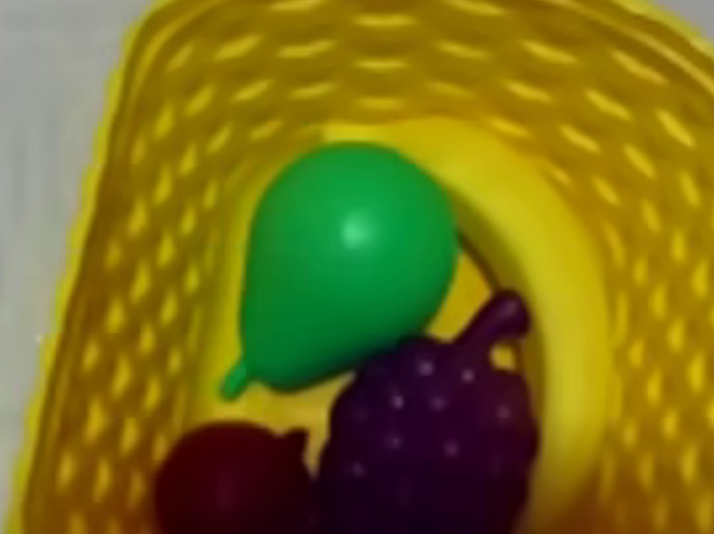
How far should the jaws open to grab the green pear at 342,263? Use mm. A rough figure will do. Leave out the unit.
=> 61
I want to know how far the green pear at 342,263 is from the camera. Use mm. A rough figure will do. Leave out the unit.
=> 289
Measure the straight-line distance from the yellow basket at 710,125 to the small red fruit at 231,500. Use mm. A rough figure will do. Leave out the unit.
=> 174
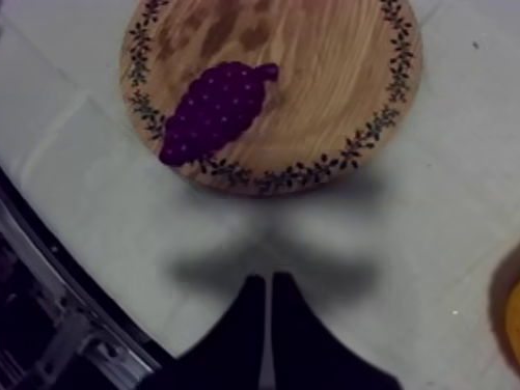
How far should the jaws open to grab the grapes at 213,107? Use mm. A rough figure will do. Leave out the unit.
=> 62
I want to know how far the grapes at 213,107 is from the camera. Use mm. A rough figure will do. Leave out the unit.
=> 333
Measure the straight-line distance from the board at 338,63 to the grapes at 213,107. Use mm. A rough figure will do. Leave out the unit.
=> 131
